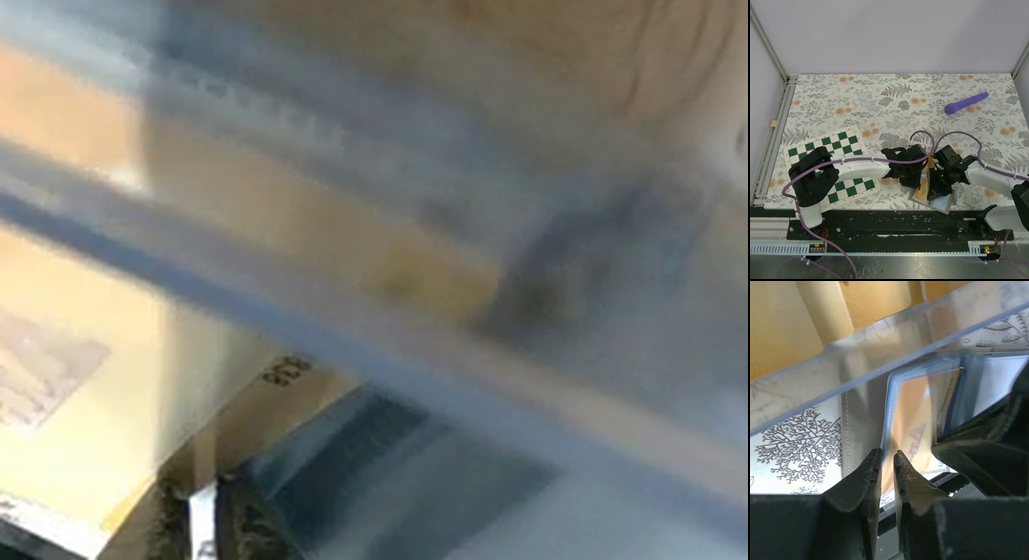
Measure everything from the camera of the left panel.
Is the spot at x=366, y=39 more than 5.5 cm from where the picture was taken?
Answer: Yep.
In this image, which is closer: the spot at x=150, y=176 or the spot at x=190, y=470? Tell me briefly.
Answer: the spot at x=150, y=176
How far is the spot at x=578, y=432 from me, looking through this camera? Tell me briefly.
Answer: Around 11.6 cm.
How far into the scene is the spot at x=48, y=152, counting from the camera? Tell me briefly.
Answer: Somewhere near 11.8 cm.
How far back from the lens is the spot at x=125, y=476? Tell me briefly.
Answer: 15.1 cm, roughly.
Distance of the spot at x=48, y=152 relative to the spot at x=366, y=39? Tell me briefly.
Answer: That's roughly 3.7 cm.
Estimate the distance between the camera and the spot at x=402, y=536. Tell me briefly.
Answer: About 13.4 cm.
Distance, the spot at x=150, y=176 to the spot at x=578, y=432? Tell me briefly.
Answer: The distance is about 4.8 cm.
